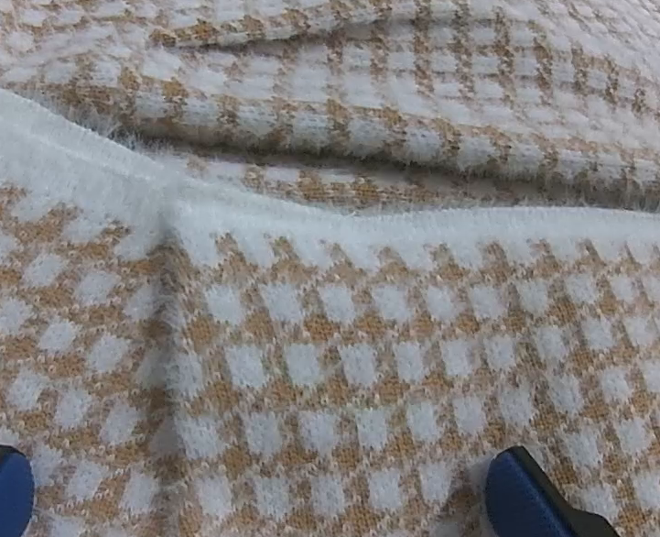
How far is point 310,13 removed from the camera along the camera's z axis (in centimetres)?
14.7

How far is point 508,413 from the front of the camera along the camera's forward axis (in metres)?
0.106

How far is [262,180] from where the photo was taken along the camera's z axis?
0.130 m

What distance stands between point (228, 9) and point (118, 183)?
0.068 meters

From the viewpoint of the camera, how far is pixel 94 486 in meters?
0.091

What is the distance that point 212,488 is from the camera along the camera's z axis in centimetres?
9.2

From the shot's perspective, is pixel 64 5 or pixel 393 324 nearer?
pixel 393 324

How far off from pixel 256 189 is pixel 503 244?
57mm

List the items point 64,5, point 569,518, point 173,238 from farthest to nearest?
point 64,5, point 173,238, point 569,518

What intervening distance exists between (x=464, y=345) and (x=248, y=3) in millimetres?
111

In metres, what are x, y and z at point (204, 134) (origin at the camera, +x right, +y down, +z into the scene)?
(-0.029, -0.032, 0.129)

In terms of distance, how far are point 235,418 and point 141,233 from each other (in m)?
0.043

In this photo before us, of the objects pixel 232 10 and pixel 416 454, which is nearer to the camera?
pixel 416 454

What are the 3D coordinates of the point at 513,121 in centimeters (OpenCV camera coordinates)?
(4.9, -3.8, 13.9)

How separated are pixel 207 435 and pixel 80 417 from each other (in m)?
0.025

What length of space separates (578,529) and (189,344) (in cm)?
7.5

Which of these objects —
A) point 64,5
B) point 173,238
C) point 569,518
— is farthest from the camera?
point 64,5

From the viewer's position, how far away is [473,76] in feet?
0.498

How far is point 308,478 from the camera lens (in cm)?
9.6

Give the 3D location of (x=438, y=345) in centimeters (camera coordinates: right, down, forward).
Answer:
(2.2, 1.5, 11.1)

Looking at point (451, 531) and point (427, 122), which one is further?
point (427, 122)

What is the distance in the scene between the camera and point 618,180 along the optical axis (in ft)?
0.444

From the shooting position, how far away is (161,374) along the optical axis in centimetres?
10.1
